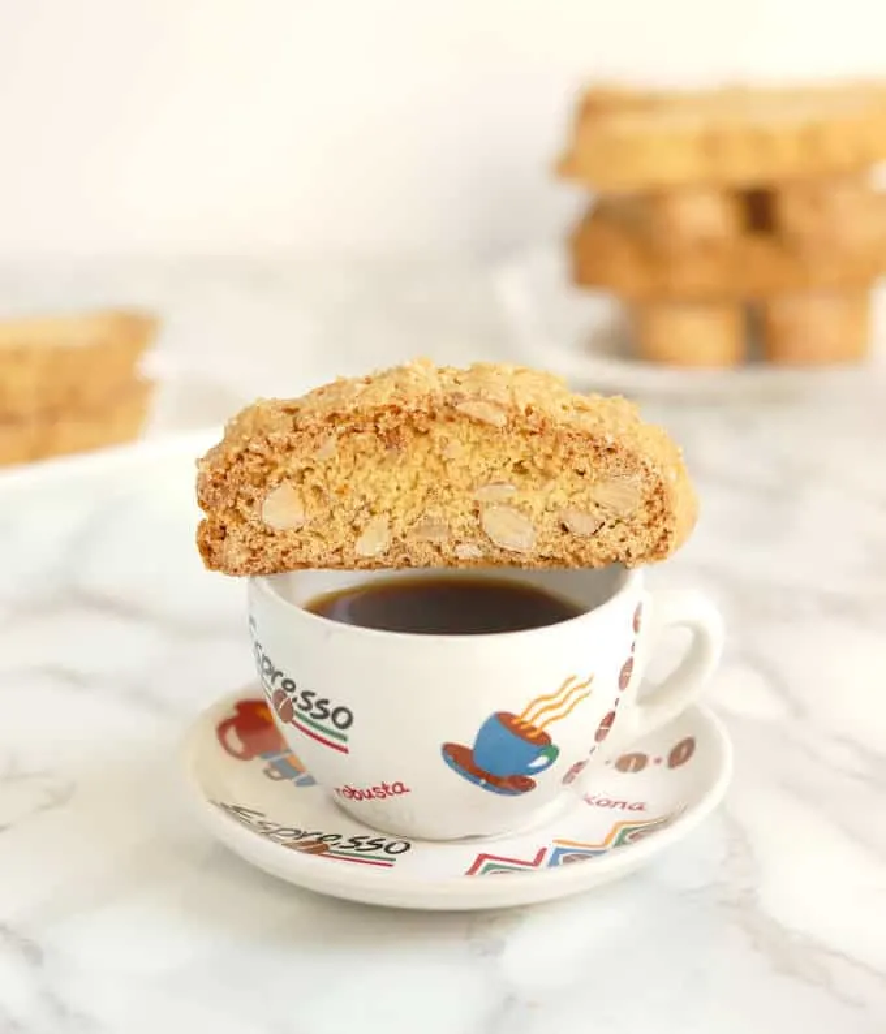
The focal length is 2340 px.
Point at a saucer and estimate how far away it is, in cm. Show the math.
Location: (451, 870)
Opposite edges: (197, 815), (701, 819)
Apparent span = √((701 - 197)² + (819 - 815)²) = 504 px
Physical span ≈ 9.8 cm
Depth = focal length × physical span / apparent span = 2340 × 9.8 / 504 = 45.5 cm
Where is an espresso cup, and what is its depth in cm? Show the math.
Location: (472, 697)
Opposite edges: (276, 712), (710, 673)
Apparent span = √((710 - 276)² + (712 - 673)²) = 436 px
Physical span ≈ 8.2 cm
Depth = focal length × physical span / apparent span = 2340 × 8.2 / 436 = 44.0 cm
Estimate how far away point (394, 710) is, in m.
0.434
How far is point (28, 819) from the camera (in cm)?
48.0
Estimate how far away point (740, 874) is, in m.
0.455
